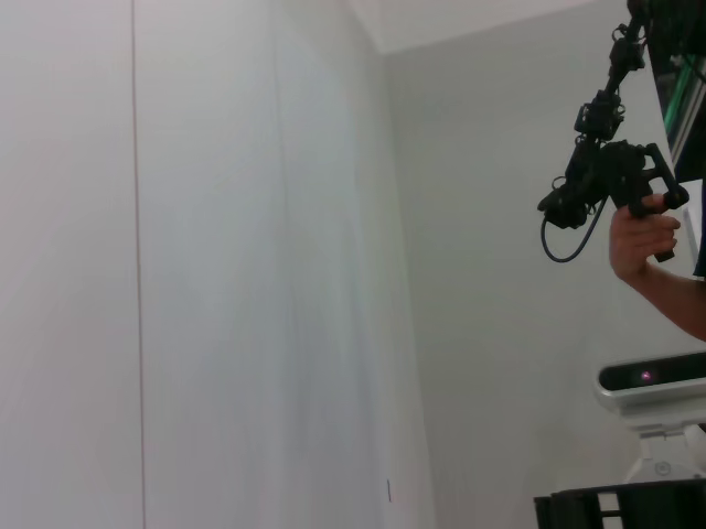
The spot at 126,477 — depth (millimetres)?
~601 millimeters

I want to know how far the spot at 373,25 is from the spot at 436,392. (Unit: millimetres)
~969 millimeters

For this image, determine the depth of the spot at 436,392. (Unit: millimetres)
~1674 millimeters

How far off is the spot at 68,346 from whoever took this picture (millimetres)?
~561 millimeters

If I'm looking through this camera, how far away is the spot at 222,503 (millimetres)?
~741 millimeters

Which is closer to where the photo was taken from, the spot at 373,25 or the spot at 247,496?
the spot at 247,496

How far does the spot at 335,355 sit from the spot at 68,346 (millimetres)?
~622 millimeters

